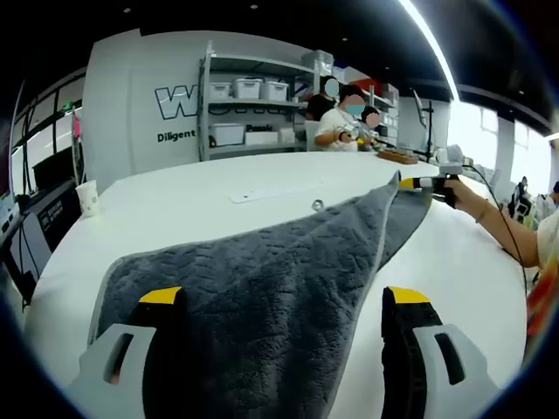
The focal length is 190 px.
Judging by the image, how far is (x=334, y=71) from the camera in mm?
2376

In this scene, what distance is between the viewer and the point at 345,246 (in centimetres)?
21.2

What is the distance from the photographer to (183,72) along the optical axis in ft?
5.578

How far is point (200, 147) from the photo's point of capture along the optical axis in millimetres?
2206

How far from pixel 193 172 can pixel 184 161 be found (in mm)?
1910

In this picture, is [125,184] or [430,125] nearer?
[125,184]

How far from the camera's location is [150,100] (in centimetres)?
160.6

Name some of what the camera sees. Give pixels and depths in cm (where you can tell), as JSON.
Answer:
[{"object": "white table", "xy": [219, 192], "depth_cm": 43.4}, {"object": "grey towel", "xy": [262, 278], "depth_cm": 15.6}, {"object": "paper cup", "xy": [86, 197]}]

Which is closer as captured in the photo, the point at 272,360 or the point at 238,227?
the point at 272,360

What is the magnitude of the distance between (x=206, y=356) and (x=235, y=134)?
7.707 ft

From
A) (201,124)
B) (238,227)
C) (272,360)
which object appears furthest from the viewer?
(201,124)

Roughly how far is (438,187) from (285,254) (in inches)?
15.07

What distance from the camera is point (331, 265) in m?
0.182

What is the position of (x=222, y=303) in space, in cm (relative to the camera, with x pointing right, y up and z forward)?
(-5.0, -7.7, 13.2)

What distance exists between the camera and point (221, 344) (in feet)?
0.333

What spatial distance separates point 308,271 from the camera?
174 mm

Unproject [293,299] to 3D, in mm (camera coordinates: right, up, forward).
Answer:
(9, -76, 142)

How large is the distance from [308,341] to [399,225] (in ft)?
0.843
